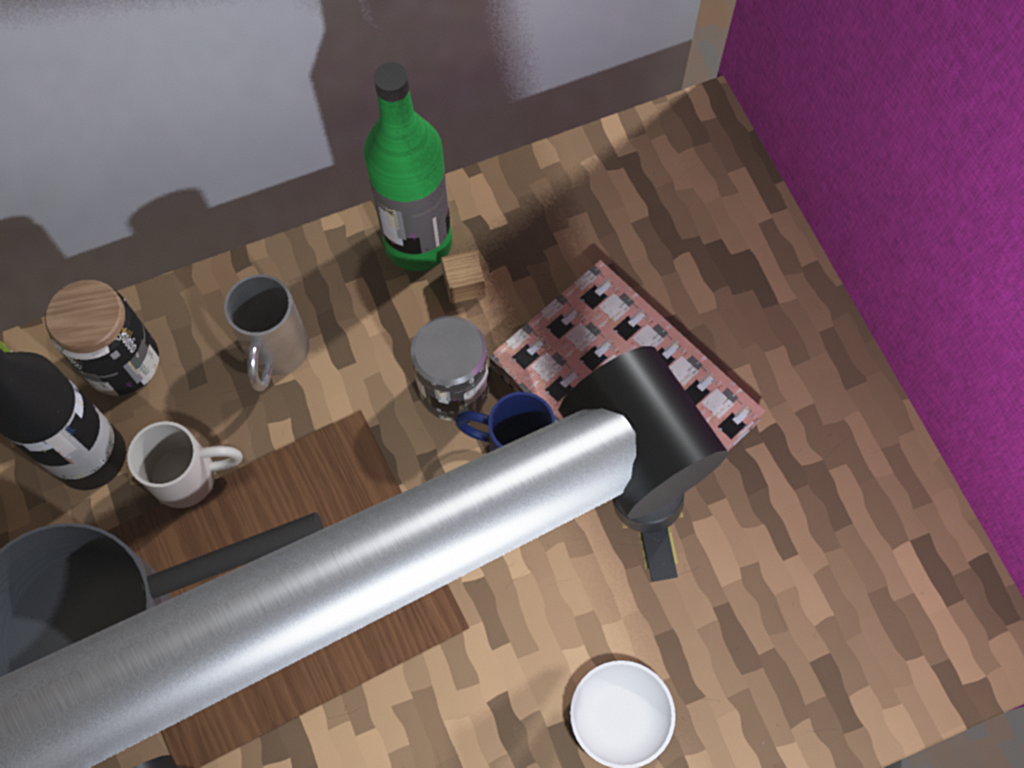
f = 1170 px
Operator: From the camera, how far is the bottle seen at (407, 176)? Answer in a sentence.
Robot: The distance from the camera to the bottle seen at (407, 176) is 111.4 cm.
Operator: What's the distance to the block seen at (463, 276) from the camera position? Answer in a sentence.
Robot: The z-distance from the camera to the block seen at (463, 276) is 124.6 cm.
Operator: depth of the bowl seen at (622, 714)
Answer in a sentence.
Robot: The camera is separated from the bowl seen at (622, 714) by 111.3 cm.
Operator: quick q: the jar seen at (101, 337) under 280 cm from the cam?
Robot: Yes
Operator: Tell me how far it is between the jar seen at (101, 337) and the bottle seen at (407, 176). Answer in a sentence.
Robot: The real-world distance between the jar seen at (101, 337) and the bottle seen at (407, 176) is approximately 33.4 cm.
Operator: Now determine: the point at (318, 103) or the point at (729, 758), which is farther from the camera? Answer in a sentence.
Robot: In terms of distance to the camera, between the point at (318, 103) and the point at (729, 758) the larger belongs to the point at (318, 103).
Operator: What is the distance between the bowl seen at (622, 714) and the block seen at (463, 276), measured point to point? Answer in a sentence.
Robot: The distance of the bowl seen at (622, 714) from the block seen at (463, 276) is about 47.6 cm.
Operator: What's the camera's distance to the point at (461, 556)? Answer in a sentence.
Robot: Relative to the camera, the point at (461, 556) sits at a depth of 65.3 cm.
